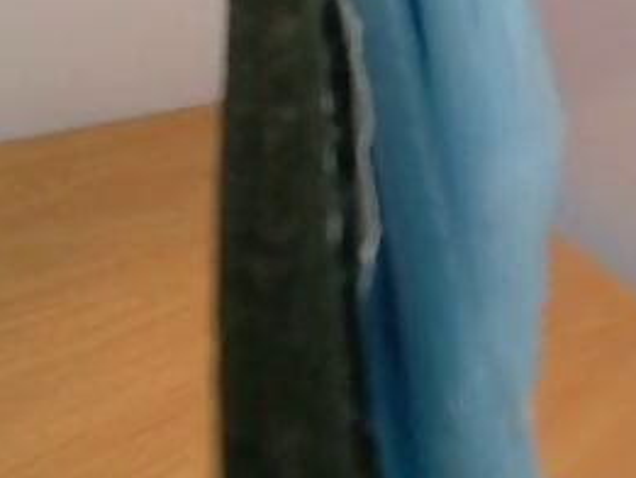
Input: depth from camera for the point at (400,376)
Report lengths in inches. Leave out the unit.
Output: 3.0
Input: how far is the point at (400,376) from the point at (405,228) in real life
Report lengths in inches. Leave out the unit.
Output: 0.5
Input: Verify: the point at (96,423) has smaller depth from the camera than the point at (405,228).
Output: No.
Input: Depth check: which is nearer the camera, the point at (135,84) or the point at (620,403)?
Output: point at (620,403)
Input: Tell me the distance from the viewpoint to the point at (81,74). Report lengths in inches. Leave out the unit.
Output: 28.5
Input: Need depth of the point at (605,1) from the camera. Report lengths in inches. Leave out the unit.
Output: 30.3
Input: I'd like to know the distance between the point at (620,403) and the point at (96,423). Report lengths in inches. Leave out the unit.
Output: 13.8
